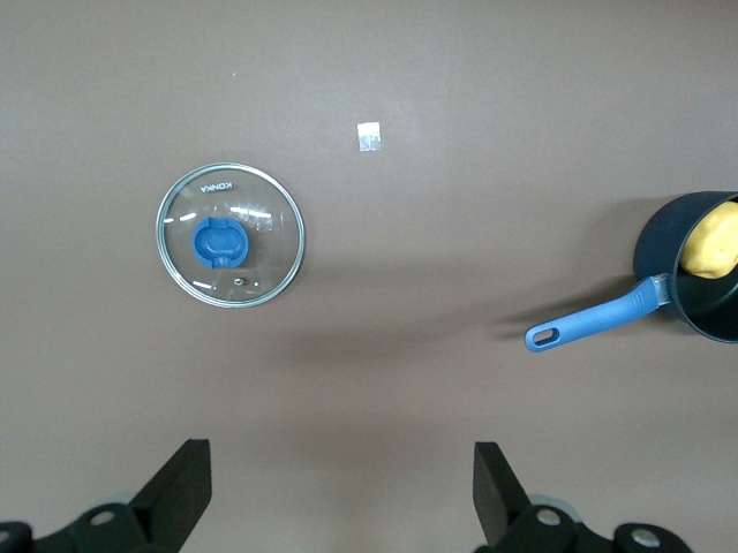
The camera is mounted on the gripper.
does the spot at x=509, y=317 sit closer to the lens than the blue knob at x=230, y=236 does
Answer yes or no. no
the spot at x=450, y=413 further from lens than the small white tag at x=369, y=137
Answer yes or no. yes
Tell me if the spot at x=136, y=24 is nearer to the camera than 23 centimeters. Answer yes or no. no
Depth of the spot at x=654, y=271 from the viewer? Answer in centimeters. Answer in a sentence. From the lens, the spot at x=654, y=271 is about 50.2 centimeters away.
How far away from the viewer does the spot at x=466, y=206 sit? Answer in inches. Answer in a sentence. The spot at x=466, y=206 is at a depth of 20.7 inches.
